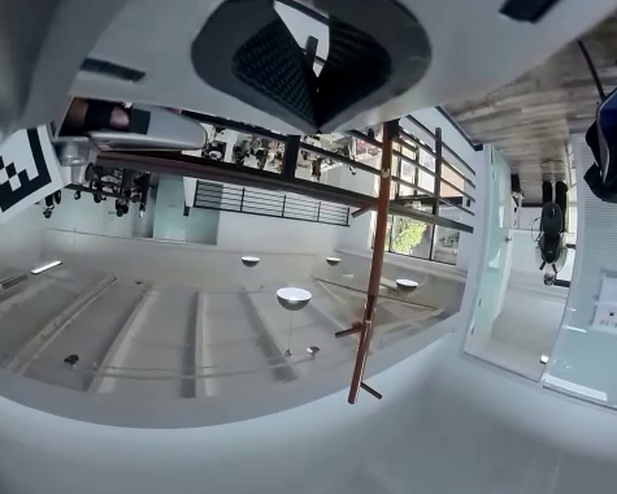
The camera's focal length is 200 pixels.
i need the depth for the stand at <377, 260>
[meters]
0.55 m
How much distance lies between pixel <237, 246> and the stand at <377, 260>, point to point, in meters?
5.59 m
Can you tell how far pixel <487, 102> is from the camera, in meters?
0.92 m
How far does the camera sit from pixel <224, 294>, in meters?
4.99 m
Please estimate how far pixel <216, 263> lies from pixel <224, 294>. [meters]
0.95 m
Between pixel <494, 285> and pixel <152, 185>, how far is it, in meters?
7.96 m
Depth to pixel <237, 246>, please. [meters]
5.65 m
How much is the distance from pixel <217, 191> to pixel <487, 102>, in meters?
6.17 m
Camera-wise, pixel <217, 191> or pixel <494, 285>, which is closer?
pixel <494, 285>
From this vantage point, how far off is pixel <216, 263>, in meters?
5.36 m
